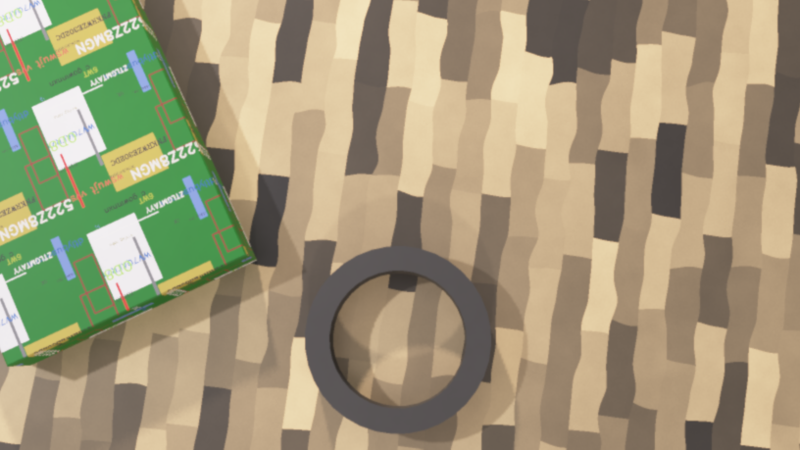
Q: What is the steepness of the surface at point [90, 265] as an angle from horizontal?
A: About 0°.
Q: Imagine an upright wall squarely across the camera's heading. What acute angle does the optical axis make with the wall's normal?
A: About 83°.
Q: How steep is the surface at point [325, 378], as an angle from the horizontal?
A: About 0°.
